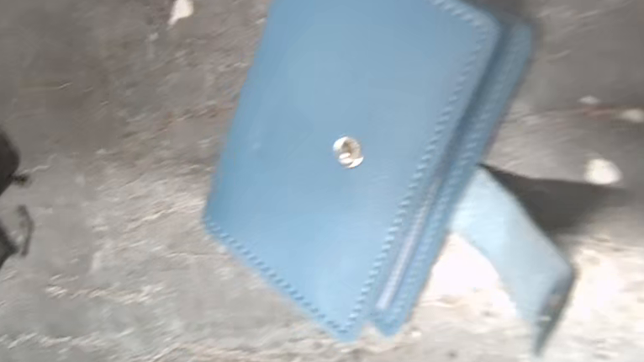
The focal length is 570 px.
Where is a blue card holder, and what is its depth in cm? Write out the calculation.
Pixel: (385, 71)
Edge pixels: (242, 89), (463, 193)
Apparent size = sqrt((463 - 242)**2 + (193 - 89)**2) = 244 px
Real size ~ 7.8 cm
Distance from the camera = focal length * real size / apparent size = 570 * 7.8 / 244 = 18.2 cm
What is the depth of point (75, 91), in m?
0.252
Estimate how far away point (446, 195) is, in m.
0.171
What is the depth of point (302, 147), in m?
0.181
